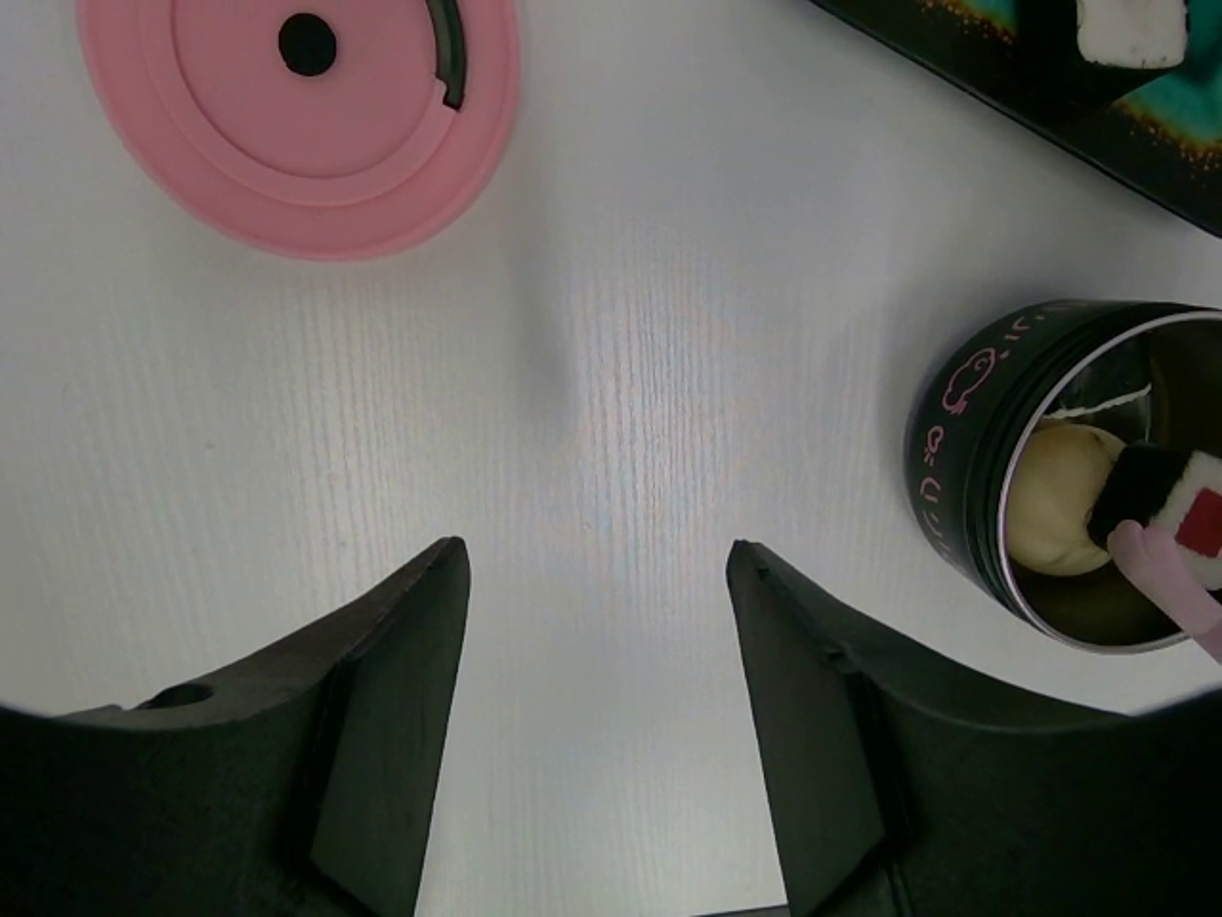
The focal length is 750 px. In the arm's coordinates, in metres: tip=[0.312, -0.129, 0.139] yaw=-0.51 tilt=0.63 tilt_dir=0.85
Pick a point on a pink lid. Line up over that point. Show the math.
Pink lid: at (319, 128)
Going straight down, the gripper lands at: (557, 431)
Offset right in the picture ≈ -0.072 m
Offset up in the picture ≈ 0.097 m
Picture right, in the arm's axes = (cos(yaw), sin(yaw)) = (cos(-0.51), sin(-0.51)) = (0.873, -0.488)
Picture up, in the arm's axes = (-sin(yaw), cos(yaw)) = (0.488, 0.873)
Move = offset right × picture right + offset up × picture up = -0.072 × (0.873, -0.488) + 0.097 × (0.488, 0.873) = (-0.016, 0.120) m
Goal = tip + move = (0.312, -0.129) + (-0.016, 0.120) = (0.296, -0.009) m
Length of the move = √((-0.016)² + 0.120²) = 0.121 m
Lined up already (within 0.02 m)? 0.121 ≥ 0.02, so no
